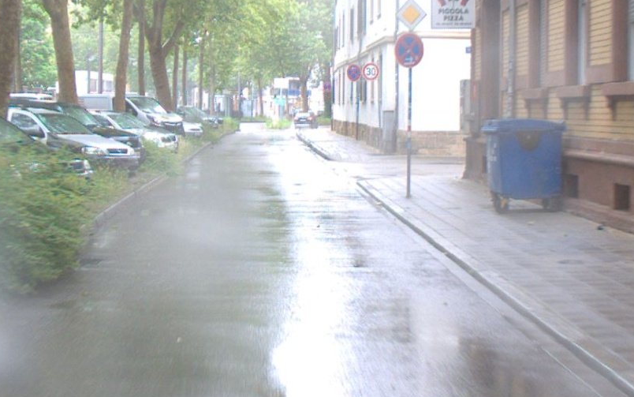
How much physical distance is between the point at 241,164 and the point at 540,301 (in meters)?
12.7

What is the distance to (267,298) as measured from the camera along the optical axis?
10.5 metres

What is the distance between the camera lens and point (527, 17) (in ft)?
71.8

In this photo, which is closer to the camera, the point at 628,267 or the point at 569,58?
the point at 628,267

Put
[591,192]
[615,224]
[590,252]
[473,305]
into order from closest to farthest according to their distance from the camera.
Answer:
[473,305] < [590,252] < [615,224] < [591,192]

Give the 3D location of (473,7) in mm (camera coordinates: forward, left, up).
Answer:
(25800, -3183, 3702)

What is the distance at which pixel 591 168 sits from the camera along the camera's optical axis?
1753 centimetres

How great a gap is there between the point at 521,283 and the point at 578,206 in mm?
7203

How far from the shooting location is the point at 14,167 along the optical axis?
1249cm

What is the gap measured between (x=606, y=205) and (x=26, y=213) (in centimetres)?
836

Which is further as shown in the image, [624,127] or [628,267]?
[624,127]

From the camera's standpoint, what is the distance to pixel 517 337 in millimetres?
8866

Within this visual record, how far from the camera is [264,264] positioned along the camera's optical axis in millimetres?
12888

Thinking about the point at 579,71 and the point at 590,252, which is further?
the point at 579,71

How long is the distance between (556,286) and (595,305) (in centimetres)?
129

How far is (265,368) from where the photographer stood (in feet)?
24.4

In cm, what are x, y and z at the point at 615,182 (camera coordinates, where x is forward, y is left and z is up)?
(1638, -381, 20)

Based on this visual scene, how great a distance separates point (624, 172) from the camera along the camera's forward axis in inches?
629

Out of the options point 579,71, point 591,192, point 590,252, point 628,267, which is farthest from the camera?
point 579,71

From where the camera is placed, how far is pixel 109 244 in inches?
582

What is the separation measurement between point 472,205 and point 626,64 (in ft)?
20.6

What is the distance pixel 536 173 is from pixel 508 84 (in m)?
4.44

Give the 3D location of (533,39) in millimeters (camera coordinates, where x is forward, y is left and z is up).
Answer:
(21384, -3639, 2559)
